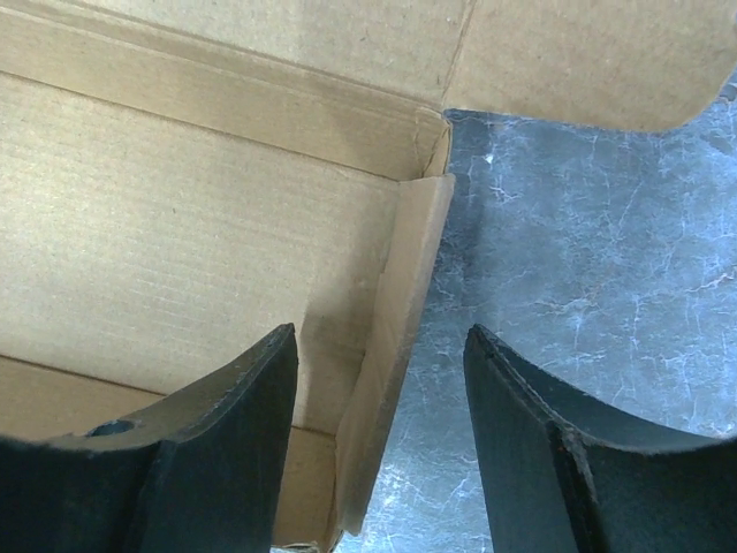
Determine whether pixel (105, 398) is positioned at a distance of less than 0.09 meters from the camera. no
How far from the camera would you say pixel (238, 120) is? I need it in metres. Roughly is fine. Depth: 0.14 meters.
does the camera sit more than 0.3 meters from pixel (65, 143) no
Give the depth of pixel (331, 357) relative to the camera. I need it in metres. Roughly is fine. 0.16 meters, roughly.
